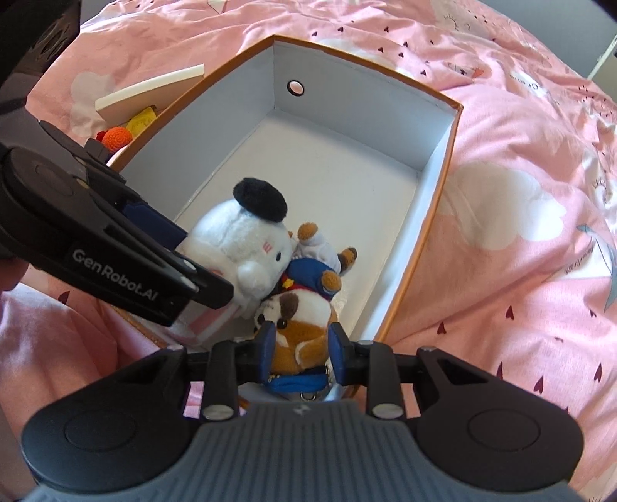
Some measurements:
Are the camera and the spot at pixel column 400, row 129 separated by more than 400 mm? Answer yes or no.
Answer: no
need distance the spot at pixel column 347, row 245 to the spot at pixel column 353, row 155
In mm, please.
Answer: 119 mm
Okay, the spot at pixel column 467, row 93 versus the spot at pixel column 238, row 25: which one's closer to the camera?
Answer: the spot at pixel column 467, row 93
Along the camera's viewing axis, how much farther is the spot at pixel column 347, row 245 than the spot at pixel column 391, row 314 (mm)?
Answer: 142 mm
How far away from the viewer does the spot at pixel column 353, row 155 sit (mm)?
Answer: 328 mm
